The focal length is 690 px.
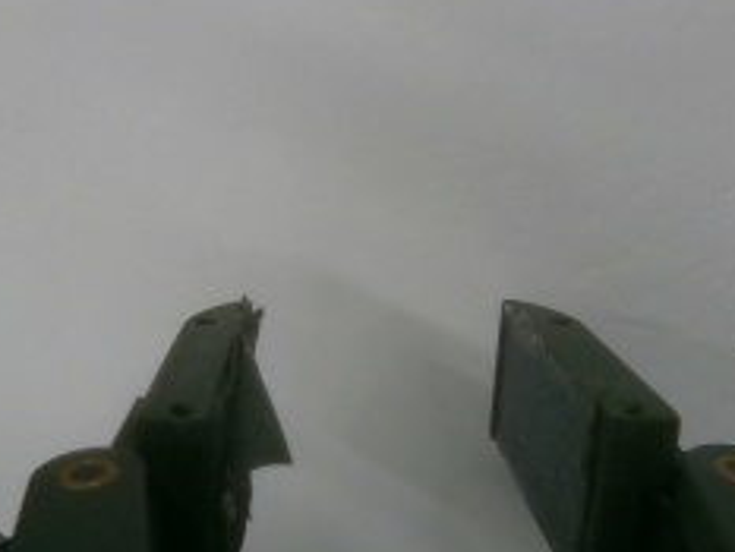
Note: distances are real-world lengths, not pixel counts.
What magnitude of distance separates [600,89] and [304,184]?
0.066 metres

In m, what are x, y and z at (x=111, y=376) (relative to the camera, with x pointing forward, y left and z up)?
(0.144, 0.056, -0.022)

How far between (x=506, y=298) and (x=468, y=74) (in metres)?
0.054

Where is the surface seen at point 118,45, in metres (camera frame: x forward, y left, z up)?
(0.167, 0.062, 0.057)

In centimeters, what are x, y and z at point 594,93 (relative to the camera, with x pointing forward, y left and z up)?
(15.0, -4.8, 3.8)

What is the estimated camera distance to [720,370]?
0.132 meters

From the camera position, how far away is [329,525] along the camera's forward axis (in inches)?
5.22

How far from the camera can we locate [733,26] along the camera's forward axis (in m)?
0.151

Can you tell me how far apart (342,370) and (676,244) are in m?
0.070

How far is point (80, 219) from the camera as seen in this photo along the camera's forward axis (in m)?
0.155

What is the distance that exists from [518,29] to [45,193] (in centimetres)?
11.5

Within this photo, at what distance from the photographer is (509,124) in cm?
15.0

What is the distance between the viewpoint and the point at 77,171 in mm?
159

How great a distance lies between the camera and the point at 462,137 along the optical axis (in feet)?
0.495

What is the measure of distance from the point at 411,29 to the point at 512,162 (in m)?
0.040

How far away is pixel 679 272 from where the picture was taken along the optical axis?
13.8 cm

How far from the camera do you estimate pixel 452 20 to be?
0.159 metres

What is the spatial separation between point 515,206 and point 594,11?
4.8 cm
